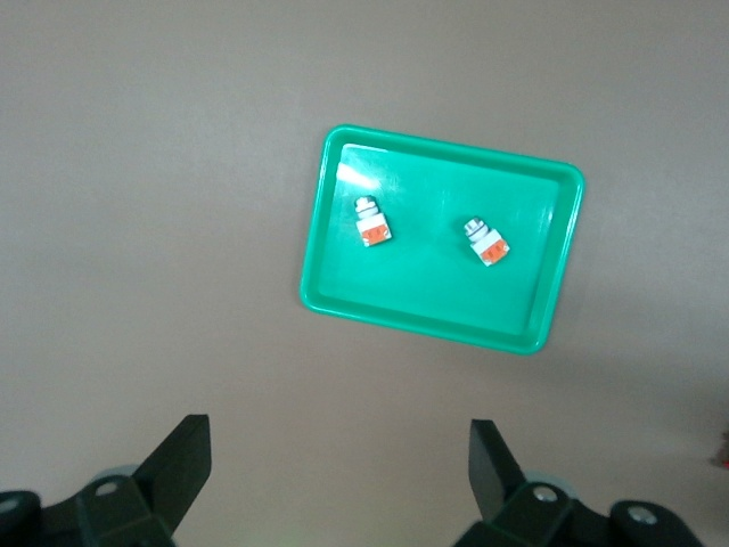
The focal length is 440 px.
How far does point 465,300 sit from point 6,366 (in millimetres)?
717

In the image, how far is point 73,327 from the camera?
670 millimetres

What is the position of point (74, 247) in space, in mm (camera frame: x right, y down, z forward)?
(-437, -45, 651)

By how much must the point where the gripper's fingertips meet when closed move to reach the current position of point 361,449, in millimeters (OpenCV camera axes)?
(1, 193, 493)

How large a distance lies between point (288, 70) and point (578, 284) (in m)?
0.48

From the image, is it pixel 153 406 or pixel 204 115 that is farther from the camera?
pixel 153 406

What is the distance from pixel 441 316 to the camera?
617 millimetres

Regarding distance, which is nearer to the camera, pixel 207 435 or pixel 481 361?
pixel 207 435

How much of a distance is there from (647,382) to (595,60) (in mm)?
433

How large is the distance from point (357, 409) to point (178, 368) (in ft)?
0.91

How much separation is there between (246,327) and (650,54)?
645mm

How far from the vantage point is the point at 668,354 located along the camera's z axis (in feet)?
1.96

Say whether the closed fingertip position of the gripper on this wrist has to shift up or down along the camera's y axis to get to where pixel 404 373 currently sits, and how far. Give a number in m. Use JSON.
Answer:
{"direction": "down", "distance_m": 0.074}

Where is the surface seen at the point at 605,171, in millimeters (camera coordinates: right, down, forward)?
(309, -139, 570)

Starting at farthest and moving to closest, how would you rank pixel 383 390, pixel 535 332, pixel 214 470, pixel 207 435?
pixel 214 470
pixel 383 390
pixel 535 332
pixel 207 435

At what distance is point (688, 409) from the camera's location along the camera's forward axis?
606mm

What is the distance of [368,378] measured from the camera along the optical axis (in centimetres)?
64.0

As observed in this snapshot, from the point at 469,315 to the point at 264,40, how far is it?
46.3 cm

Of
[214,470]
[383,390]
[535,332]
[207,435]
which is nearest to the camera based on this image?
[207,435]

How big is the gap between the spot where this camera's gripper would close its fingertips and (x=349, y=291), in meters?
0.46

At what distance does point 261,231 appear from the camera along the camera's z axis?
623 mm

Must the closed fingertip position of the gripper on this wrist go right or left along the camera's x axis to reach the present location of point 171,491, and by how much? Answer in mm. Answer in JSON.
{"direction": "left", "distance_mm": 44}

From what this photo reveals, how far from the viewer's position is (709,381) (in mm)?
598

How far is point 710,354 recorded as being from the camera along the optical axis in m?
0.59

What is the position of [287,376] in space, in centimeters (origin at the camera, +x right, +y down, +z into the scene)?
(-11.9, 14.5, 65.1)

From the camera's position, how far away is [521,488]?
11.1 centimetres
